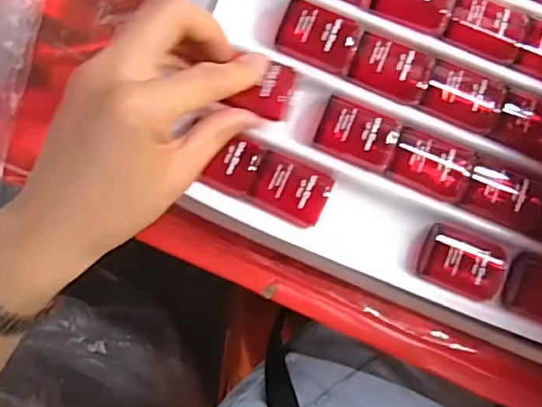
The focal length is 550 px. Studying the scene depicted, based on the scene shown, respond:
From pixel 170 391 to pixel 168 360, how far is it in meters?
0.047

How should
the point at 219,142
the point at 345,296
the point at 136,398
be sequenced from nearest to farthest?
the point at 219,142
the point at 345,296
the point at 136,398

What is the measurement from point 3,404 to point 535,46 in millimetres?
655

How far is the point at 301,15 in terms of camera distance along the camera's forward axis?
288 millimetres

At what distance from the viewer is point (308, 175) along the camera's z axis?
288 mm

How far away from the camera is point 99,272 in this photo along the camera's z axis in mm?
858

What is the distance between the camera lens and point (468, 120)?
292mm

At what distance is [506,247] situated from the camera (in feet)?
0.955

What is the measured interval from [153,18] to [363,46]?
0.375 ft

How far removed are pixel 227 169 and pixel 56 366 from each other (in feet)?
1.683

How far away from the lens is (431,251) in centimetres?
29.2

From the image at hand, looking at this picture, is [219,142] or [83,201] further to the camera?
[219,142]

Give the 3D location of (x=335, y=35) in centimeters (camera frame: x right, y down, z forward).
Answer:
(3.4, -9.0, 28.6)

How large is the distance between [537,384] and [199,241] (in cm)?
22.0

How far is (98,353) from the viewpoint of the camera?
74.1 centimetres

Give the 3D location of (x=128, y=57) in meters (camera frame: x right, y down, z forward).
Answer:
(-0.059, -0.061, 0.230)

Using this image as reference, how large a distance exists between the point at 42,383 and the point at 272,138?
0.532 m

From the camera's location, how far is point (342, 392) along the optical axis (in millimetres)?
394

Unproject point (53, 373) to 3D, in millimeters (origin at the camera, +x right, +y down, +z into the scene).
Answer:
(-256, 199, 689)

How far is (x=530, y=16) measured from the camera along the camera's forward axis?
29.0 cm

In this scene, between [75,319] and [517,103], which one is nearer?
[517,103]

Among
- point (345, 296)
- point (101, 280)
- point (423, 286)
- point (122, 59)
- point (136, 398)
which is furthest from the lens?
point (101, 280)

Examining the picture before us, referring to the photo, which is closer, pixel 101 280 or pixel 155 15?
pixel 155 15
